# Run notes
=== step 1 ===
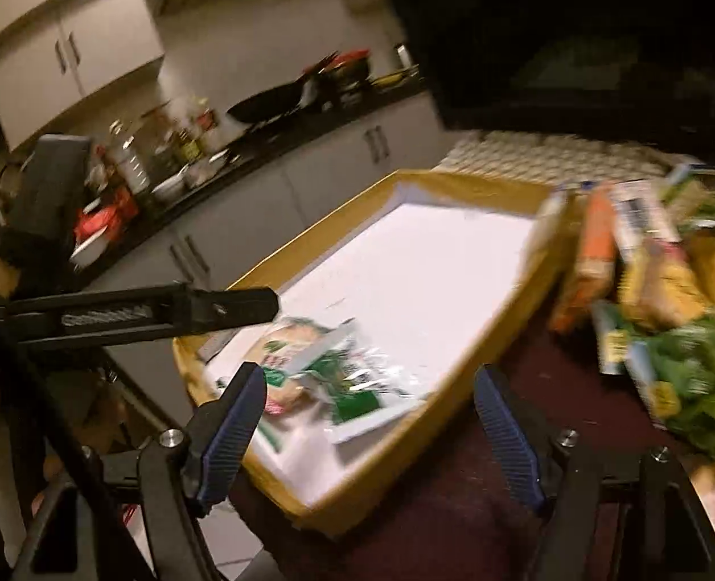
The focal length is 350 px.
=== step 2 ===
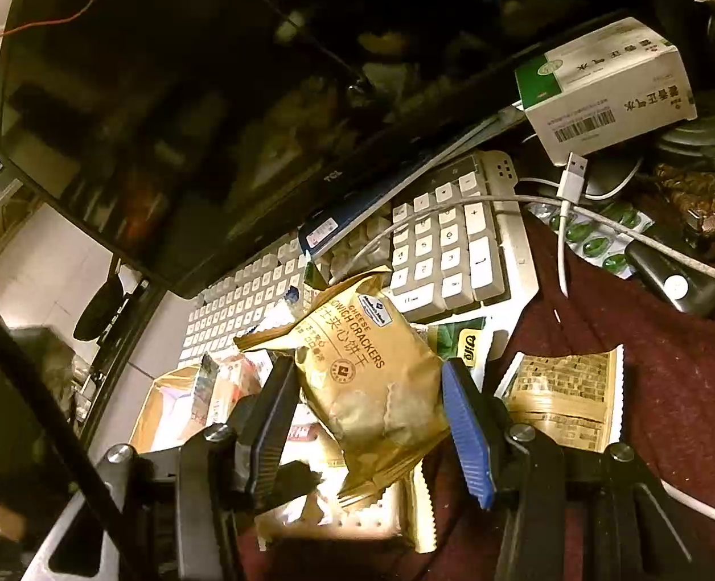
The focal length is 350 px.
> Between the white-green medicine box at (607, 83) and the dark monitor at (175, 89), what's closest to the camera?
The white-green medicine box.
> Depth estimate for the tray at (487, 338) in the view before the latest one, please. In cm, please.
About 17.0 cm.
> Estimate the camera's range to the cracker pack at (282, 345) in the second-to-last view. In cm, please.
About 25.6 cm.
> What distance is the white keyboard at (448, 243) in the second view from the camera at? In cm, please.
About 20.5 cm.
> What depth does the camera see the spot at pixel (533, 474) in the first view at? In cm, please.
About 6.5 cm.
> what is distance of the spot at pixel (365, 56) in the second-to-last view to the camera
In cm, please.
About 119.7 cm.
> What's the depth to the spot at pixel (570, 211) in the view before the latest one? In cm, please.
About 20.3 cm.
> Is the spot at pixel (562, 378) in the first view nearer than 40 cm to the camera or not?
Yes.
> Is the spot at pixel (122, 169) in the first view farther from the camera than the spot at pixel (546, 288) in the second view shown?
Yes.
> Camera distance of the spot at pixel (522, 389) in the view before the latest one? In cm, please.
About 18.3 cm.
